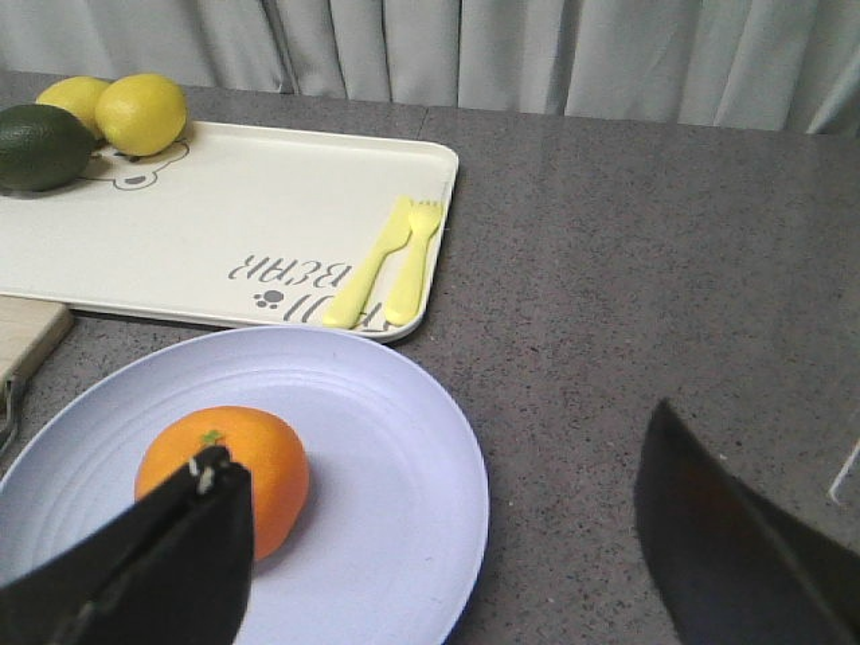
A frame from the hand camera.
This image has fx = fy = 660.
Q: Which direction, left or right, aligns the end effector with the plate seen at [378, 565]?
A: left
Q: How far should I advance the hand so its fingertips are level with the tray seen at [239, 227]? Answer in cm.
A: roughly 40.5 cm
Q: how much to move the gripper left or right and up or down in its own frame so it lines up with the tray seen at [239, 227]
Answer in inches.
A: left 5.9 in, then down 2.1 in
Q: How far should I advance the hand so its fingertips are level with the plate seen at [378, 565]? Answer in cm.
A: roughly 14.9 cm
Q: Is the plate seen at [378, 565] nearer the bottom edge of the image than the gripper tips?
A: yes
